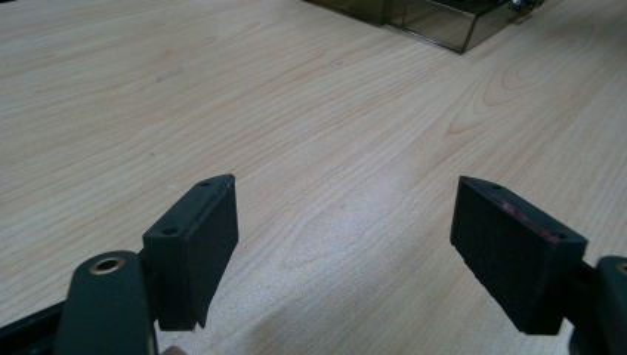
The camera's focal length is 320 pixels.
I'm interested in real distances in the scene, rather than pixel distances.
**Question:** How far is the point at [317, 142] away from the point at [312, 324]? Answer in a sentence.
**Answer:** The 3D distance between the point at [317, 142] and the point at [312, 324] comes to 10.1 cm.

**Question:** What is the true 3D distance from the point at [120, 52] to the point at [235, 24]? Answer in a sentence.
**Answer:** The distance separating the point at [120, 52] and the point at [235, 24] is roughly 10.4 cm.

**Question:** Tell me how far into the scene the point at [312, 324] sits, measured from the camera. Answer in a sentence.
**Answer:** The distance between the lens and the point at [312, 324] is 11.5 cm.

